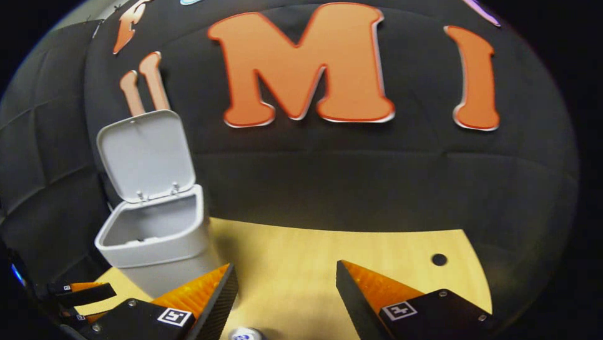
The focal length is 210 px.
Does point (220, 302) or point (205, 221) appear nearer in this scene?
point (220, 302)

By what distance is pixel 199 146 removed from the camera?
0.50 meters

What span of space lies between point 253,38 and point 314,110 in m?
0.22

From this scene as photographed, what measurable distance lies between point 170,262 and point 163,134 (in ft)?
0.97

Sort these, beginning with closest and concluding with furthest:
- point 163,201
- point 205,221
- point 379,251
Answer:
point 205,221, point 163,201, point 379,251

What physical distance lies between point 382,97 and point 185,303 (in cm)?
43.7

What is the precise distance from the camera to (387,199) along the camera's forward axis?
0.49 metres

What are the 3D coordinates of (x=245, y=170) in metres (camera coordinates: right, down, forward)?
(-0.151, 0.002, 0.522)

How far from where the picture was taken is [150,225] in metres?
0.37

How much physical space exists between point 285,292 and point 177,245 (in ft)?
1.09

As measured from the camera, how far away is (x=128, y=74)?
38.3 centimetres

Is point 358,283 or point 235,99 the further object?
point 235,99

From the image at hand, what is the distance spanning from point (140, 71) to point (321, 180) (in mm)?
645

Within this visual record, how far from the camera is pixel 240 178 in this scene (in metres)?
0.54

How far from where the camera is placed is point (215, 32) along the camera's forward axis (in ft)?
1.04

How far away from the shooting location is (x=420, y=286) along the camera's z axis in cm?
36.5

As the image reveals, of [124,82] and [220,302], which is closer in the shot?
[220,302]

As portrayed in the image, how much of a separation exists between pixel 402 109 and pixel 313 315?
0.54 metres

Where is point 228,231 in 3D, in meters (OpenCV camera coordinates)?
(-0.256, 0.249, 0.650)

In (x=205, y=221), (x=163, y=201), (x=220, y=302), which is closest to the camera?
(x=220, y=302)

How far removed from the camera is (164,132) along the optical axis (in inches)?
13.82

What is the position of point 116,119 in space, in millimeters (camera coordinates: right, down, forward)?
(-681, -235, 488)

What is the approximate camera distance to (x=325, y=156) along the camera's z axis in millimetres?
456
